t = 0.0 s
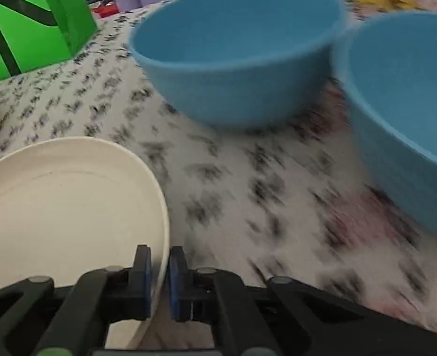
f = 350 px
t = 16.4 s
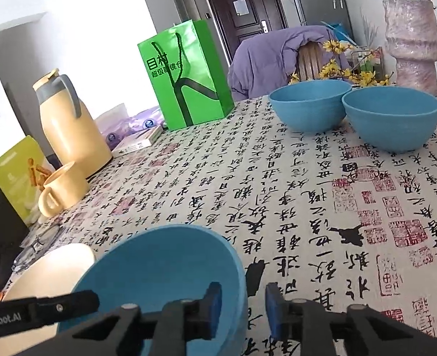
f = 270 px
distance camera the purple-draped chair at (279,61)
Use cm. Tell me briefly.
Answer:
The purple-draped chair at (279,61) sits about 120.2cm away.
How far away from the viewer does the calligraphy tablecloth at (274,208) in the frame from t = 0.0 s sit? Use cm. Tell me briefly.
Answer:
Estimated at 19.7cm.
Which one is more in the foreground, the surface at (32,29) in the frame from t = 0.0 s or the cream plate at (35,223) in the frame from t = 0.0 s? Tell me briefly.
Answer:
It's the cream plate at (35,223) in the frame from t = 0.0 s.
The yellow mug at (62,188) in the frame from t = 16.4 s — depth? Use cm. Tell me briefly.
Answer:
Depth: 54.7cm.
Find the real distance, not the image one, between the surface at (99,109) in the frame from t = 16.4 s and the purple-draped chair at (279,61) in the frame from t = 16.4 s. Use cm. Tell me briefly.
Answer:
Approximately 287.4cm.
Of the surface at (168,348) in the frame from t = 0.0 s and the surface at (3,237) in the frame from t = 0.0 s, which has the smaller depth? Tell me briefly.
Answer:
The surface at (168,348) in the frame from t = 0.0 s is nearer.
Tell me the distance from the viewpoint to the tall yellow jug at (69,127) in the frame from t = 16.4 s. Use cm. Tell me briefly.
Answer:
It's roughly 63.8cm from the lens.
